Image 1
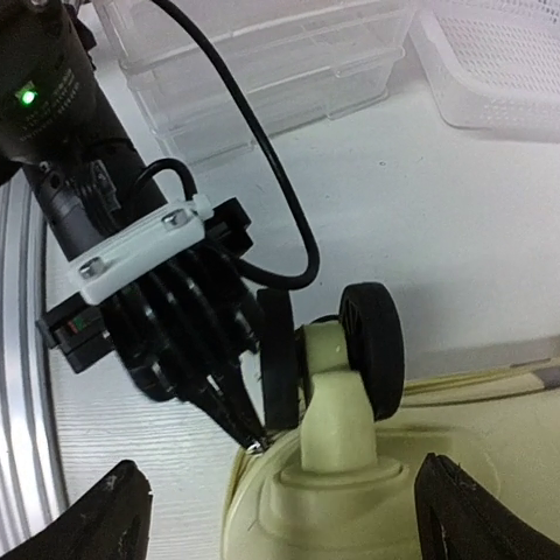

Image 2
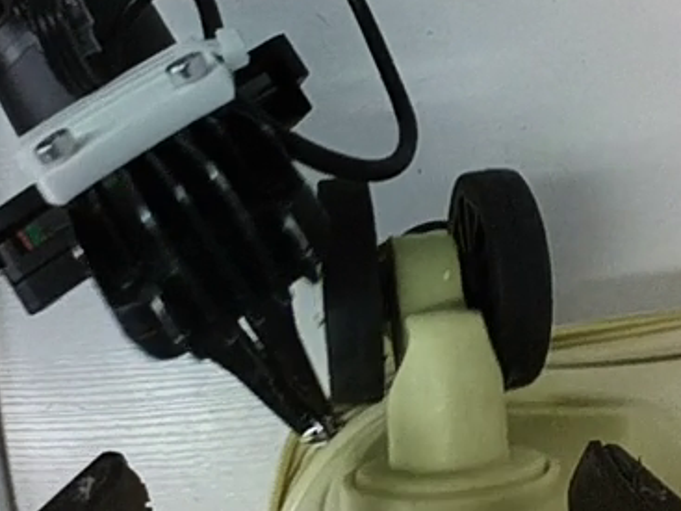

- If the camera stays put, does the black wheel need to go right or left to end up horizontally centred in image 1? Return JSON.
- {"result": "left"}
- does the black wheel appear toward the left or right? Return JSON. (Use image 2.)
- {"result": "right"}
